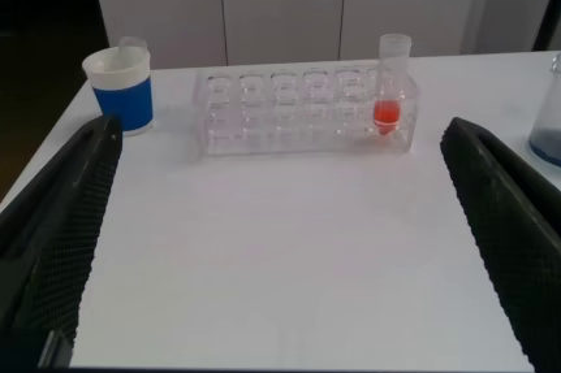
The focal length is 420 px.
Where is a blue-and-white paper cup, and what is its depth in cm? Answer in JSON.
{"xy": [117, 74], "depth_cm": 46.6}
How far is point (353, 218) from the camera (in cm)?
38.4
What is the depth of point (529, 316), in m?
0.08
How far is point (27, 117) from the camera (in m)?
2.14
